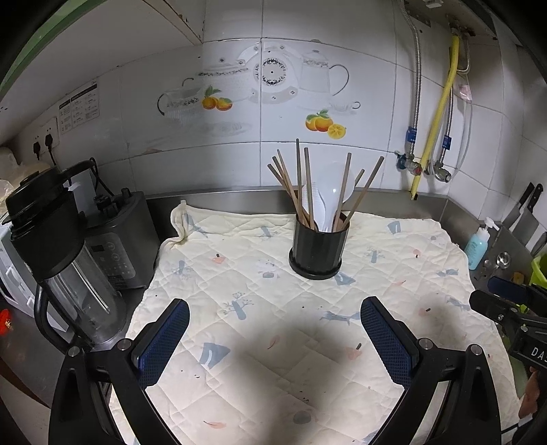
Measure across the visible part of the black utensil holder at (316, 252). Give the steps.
True span ≈ 9.6 cm
Edge pixels: (292, 244), (341, 254)
Span in pixels = √((341 − 292)² + (254 − 244)²) = 50 px
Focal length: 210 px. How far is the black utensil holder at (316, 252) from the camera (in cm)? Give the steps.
Distance from the camera = focal length × true span ÷ span in pixels = 210 × 9.6 ÷ 50 = 40.3 cm
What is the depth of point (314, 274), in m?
0.399
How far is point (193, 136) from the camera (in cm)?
40.5
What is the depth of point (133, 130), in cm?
36.6
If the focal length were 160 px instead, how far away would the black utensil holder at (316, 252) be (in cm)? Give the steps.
Distance from the camera = focal length × true span ÷ span in pixels = 160 × 9.6 ÷ 50 = 30.7 cm
